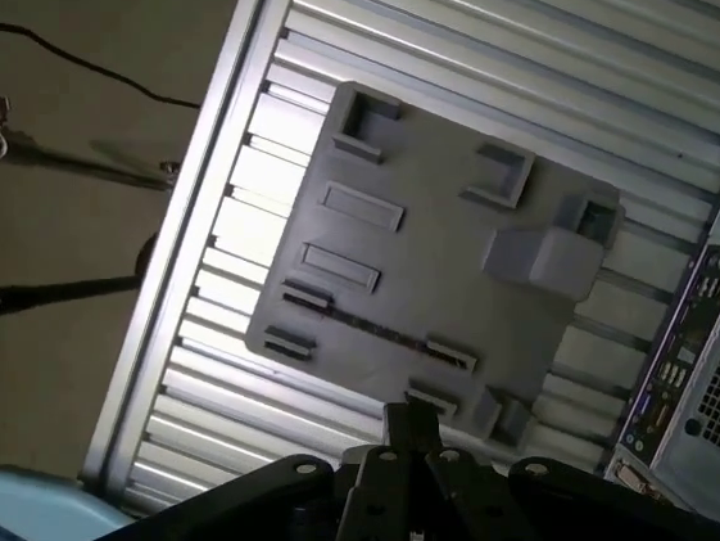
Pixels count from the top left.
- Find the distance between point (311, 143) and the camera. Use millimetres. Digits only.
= 368
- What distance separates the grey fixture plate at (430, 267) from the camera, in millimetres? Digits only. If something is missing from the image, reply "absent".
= 364
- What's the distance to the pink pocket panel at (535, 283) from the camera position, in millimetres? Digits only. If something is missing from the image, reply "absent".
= absent
